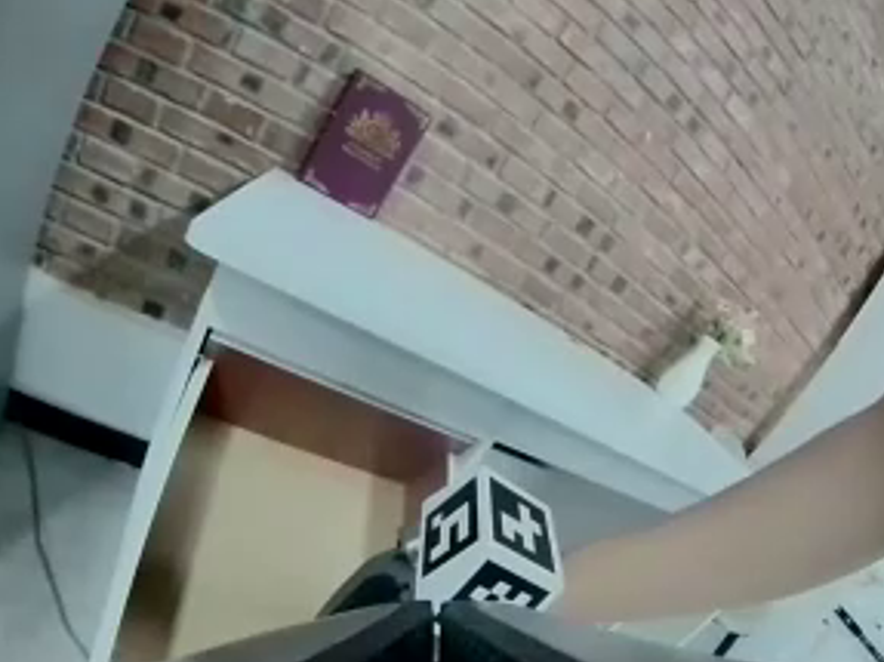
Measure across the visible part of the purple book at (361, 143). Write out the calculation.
Real span ≈ 16.3 cm
Edges: (324, 123), (406, 167)
Apparent span = √((406 − 324)² + (167 − 123)²) = 93 px
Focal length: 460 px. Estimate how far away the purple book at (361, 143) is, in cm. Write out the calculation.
Depth = focal length × real span ÷ apparent span = 460 × 16.3 ÷ 93 = 80.6 cm
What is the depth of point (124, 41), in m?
0.613
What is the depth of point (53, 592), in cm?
64.2
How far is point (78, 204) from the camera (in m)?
0.723
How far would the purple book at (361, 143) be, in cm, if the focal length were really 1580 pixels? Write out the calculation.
Depth = focal length × real span ÷ apparent span = 1580 × 16.3 ÷ 93 = 276.9 cm
